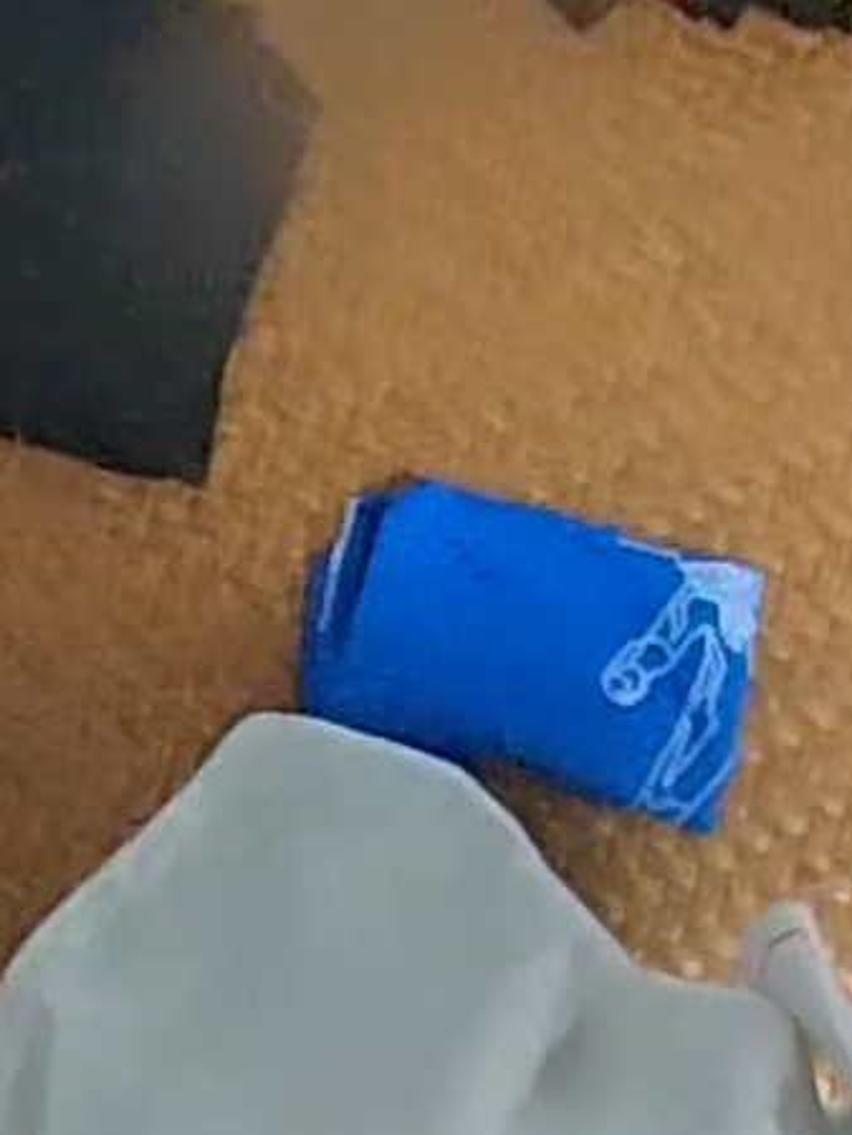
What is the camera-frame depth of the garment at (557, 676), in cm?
87.0
